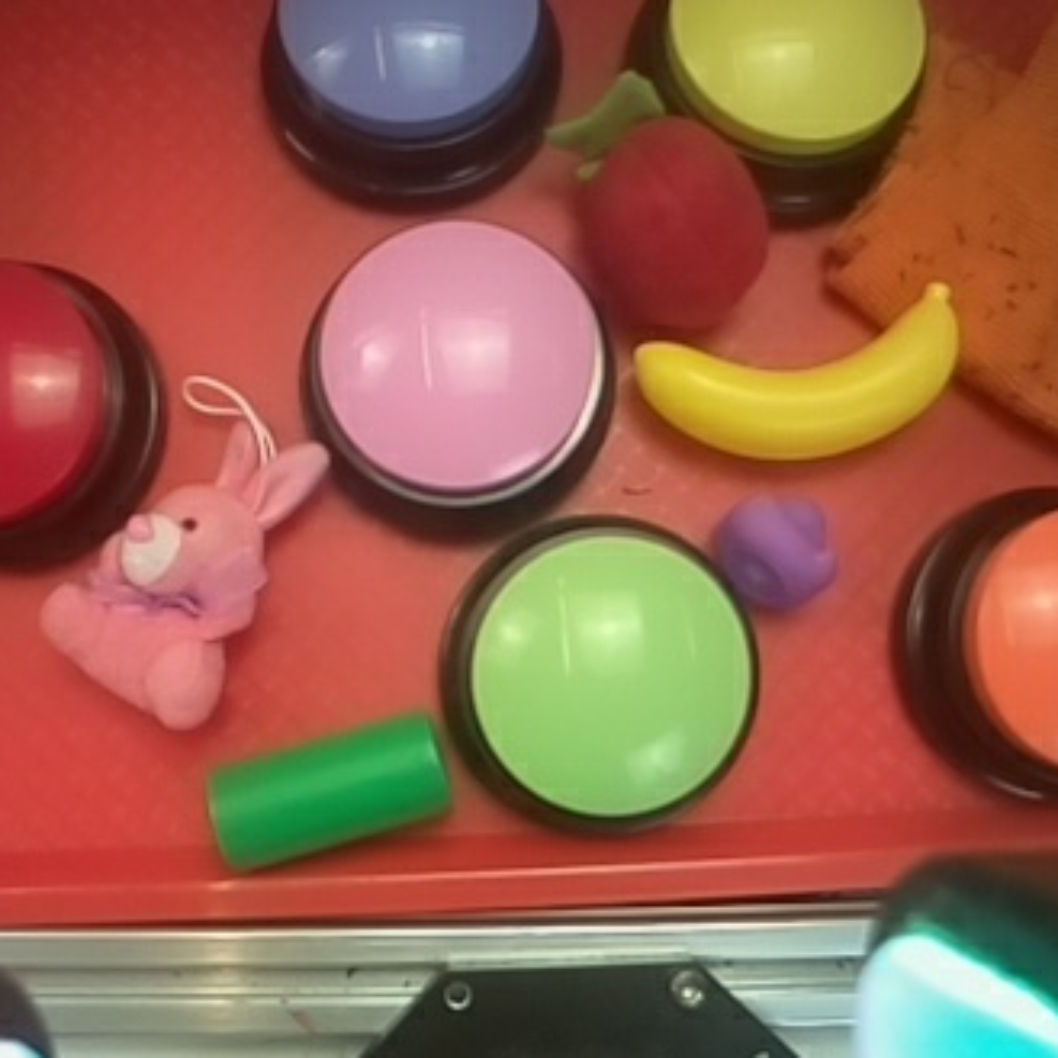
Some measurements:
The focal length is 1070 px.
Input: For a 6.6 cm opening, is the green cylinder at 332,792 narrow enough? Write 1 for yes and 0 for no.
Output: 1
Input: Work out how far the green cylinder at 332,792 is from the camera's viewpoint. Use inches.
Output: 10.8 in.
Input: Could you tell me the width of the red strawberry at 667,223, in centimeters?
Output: 5.1 cm.
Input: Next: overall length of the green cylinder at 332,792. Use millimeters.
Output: 62 mm.
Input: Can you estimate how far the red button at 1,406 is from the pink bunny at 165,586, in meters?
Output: 0.064 m.
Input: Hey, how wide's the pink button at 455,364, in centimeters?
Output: 7.9 cm.
